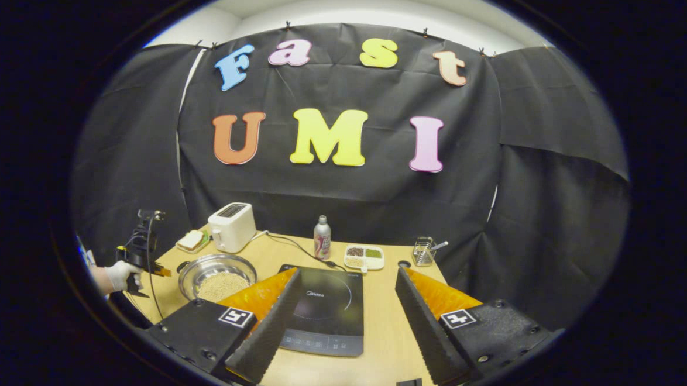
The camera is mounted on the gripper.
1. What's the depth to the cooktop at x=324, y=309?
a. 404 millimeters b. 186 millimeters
a. 404 millimeters
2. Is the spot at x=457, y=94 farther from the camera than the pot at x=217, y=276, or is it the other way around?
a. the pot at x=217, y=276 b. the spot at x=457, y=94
b. the spot at x=457, y=94
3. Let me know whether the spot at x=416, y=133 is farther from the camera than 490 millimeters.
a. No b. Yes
b. Yes
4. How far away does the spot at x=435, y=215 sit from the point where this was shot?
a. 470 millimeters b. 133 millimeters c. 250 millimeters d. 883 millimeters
d. 883 millimeters
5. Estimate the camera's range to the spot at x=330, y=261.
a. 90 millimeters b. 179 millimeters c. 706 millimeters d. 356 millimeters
c. 706 millimeters
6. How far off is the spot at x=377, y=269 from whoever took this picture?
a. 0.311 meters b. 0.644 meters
b. 0.644 meters
